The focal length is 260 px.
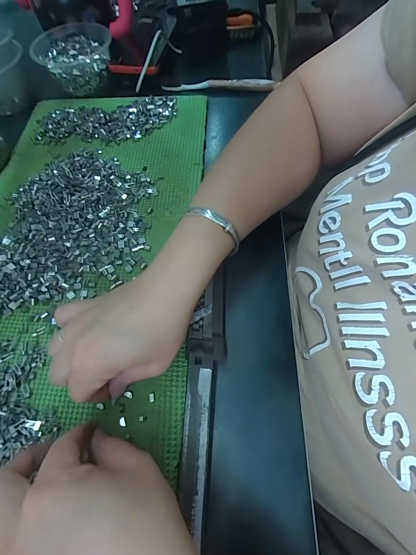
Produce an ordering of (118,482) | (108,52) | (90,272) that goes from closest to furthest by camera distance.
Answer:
(118,482) < (90,272) < (108,52)

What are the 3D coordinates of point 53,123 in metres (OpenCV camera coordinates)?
(-0.216, -0.218, 0.370)

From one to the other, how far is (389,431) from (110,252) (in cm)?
26.3

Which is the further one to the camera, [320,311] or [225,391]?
[225,391]

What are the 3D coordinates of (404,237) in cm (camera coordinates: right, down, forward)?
(11.1, -2.2, 14.3)

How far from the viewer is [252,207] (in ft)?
0.764

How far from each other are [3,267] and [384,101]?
1.194 ft

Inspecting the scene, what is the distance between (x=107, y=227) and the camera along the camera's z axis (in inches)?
11.31

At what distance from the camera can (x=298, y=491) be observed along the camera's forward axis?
19.4 cm

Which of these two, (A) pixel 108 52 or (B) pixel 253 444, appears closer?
(B) pixel 253 444

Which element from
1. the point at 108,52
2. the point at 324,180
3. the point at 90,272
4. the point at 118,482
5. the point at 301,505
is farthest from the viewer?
the point at 108,52

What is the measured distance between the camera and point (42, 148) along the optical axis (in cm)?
36.4

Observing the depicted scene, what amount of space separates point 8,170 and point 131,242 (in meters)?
0.222

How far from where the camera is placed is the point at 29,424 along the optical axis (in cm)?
21.4

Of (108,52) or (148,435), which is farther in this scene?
(108,52)

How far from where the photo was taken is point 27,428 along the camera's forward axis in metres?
0.213

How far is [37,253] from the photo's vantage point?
27.9 cm

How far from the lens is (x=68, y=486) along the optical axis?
0.135 m

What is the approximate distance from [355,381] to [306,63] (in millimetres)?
262

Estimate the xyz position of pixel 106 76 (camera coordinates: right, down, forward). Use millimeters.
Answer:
(-155, -307, 399)

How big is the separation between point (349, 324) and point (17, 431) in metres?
0.257

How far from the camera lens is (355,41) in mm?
201

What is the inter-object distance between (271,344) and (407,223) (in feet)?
0.476
